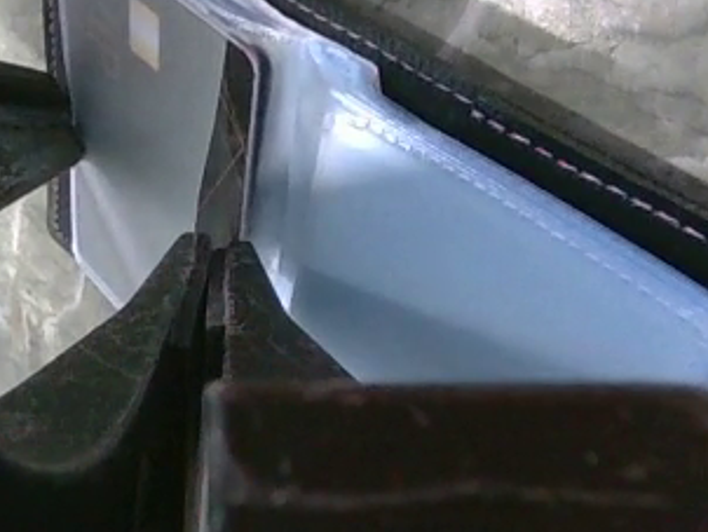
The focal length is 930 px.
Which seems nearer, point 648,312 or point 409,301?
point 648,312

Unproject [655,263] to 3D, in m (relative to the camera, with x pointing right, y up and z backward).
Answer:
(0.034, 0.001, -0.111)

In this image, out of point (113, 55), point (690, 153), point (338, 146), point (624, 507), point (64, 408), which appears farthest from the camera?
point (113, 55)

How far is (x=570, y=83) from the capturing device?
0.374ft

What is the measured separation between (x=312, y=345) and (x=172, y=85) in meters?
0.071

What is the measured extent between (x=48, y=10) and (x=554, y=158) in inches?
4.29

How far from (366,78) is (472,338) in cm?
3.9

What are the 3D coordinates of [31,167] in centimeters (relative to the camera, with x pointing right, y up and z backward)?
(-6.4, 1.9, -17.7)

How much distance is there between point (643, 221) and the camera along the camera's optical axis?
0.110 m

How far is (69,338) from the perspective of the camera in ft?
0.819

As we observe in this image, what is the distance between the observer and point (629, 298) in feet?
0.370

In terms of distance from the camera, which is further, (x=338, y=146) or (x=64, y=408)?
(x=338, y=146)

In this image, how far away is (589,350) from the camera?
0.120 metres

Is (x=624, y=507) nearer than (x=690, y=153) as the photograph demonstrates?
Yes

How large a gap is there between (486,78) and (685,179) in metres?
0.028

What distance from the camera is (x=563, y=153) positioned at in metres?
0.113

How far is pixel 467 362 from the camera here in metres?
0.137

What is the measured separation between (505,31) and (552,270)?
30 millimetres

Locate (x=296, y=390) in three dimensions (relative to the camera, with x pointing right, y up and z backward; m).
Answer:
(-0.002, -0.005, -0.035)

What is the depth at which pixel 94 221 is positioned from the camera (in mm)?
196

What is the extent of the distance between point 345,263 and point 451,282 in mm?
20

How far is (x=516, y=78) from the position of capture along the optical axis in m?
0.119

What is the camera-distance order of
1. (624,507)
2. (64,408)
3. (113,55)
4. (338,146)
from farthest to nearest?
1. (113,55)
2. (338,146)
3. (64,408)
4. (624,507)
